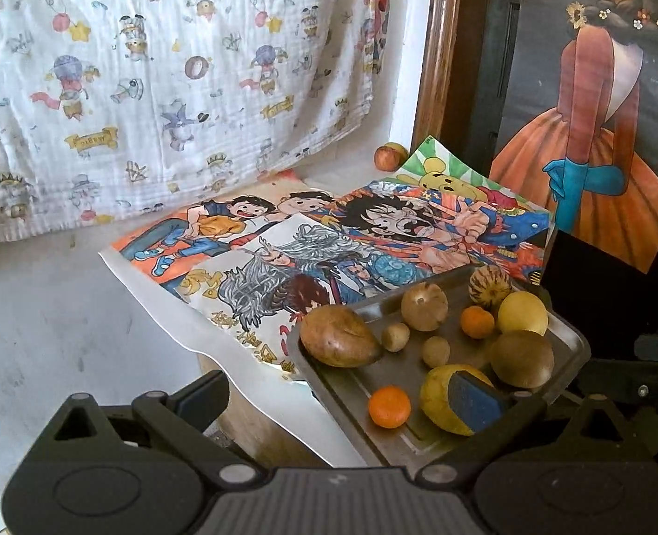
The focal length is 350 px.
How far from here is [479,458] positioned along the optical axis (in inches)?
2.35

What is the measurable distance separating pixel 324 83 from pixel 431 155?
342 mm

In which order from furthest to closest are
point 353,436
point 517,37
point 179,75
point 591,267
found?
point 591,267
point 517,37
point 179,75
point 353,436

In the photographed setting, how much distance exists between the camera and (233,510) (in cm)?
4.6

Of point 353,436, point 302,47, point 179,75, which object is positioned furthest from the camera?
point 302,47

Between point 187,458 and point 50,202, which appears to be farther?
point 50,202

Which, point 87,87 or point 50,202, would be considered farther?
point 50,202

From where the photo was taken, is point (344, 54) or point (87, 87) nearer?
point (87, 87)

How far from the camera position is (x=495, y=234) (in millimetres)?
538

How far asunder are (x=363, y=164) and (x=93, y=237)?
617 mm

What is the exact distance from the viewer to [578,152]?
739 mm

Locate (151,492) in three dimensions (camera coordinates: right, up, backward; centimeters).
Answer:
(-3.3, -4.0, -4.7)

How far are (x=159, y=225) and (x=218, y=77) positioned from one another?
0.236 meters

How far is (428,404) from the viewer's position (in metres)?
0.235

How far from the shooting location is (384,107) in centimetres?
81.1

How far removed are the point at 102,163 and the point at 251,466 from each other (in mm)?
446

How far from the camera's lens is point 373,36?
0.617 meters

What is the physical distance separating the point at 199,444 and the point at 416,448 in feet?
0.704

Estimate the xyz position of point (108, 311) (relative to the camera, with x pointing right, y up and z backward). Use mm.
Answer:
(-347, -63, -458)

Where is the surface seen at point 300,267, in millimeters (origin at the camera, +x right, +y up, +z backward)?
(-35, 0, -417)

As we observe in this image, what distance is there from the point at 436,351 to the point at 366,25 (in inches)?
25.77

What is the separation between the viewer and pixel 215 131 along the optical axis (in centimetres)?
46.6

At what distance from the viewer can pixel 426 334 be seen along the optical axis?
0.336 meters
